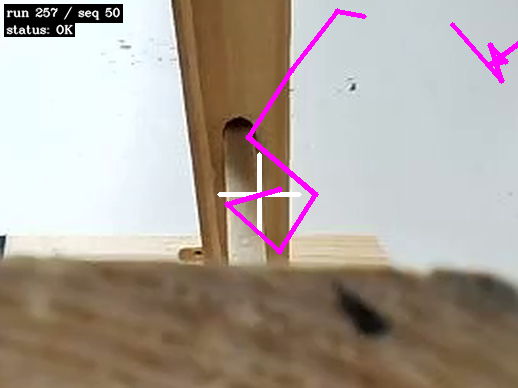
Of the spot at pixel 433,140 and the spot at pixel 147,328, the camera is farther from the spot at pixel 433,140.
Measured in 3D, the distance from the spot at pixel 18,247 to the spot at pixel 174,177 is 10 centimeters.
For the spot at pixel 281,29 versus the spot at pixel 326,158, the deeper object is the spot at pixel 326,158.
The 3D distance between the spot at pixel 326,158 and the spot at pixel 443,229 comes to 9 centimeters.
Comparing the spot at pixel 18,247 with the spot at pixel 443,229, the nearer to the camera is the spot at pixel 18,247.
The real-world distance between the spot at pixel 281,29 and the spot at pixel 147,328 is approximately 7 centimeters.
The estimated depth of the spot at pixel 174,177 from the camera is 36 centimeters.
